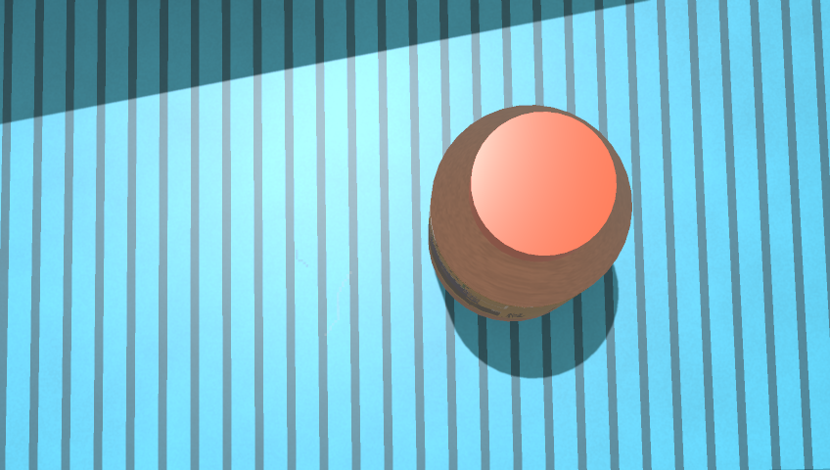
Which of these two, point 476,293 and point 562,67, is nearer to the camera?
point 476,293

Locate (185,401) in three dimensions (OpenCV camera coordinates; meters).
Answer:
(-0.062, 0.045, 0.378)

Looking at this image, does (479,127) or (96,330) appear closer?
(479,127)

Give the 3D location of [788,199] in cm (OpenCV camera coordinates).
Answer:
(10.3, -1.0, 38.5)

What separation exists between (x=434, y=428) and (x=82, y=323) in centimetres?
10.0

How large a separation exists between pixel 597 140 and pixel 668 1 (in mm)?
119

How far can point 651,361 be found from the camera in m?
0.380

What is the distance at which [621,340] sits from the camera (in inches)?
14.97

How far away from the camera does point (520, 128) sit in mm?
287

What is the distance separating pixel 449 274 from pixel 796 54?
0.127 meters

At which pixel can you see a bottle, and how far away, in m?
[527, 211], 0.285 m

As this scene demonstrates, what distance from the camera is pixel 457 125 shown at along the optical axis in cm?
38.7

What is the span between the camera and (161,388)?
1.242 feet

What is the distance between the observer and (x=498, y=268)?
0.304 metres

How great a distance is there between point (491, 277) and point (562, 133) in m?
0.039

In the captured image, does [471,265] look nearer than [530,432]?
Yes

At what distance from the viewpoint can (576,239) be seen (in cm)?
28.5

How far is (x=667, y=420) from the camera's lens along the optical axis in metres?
0.378
